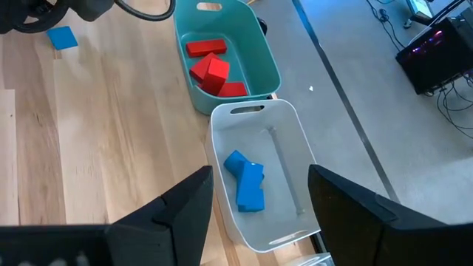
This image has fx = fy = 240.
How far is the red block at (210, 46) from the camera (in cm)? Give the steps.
True size ~ 7.7 cm
Opposite edges: (187, 50), (225, 45)
Size in the image = sqrt((225 - 187)**2 + (50 - 45)**2) = 38 px
Depth = focal length * true size / size in the image = 240 * 7.7 / 38 = 48.6 cm
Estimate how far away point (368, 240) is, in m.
0.064
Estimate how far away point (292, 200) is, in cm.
39.8
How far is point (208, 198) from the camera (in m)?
0.094
